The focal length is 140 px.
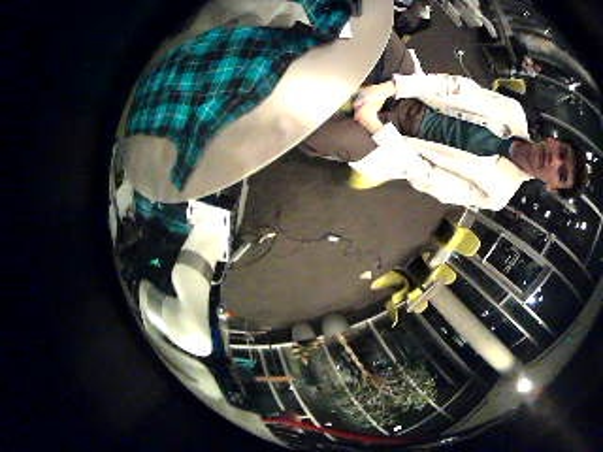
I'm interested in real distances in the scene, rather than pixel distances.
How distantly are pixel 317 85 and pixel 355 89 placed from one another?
0.08 metres

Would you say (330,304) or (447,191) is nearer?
(447,191)

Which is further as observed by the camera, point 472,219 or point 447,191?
point 472,219

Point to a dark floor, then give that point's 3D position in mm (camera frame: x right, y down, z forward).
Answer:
[321,226], at (-372, 255, 1253)

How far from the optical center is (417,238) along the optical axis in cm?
218.9

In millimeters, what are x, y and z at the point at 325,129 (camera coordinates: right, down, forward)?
(-123, -234, 435)

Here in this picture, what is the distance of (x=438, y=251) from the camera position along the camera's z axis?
9.444 ft

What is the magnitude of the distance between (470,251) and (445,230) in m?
0.61

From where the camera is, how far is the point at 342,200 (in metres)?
1.23

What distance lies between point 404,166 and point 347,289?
83.97 inches

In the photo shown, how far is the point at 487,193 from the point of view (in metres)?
0.37

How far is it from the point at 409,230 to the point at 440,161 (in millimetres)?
1675

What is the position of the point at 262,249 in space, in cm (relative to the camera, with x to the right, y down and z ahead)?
(-92.7, 47.2, 111.0)

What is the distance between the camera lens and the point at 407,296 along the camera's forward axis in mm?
2412

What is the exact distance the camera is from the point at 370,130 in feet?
1.59

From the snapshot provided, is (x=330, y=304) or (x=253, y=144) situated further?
(x=330, y=304)

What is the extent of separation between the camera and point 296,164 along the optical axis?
932 mm

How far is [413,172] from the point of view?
506mm
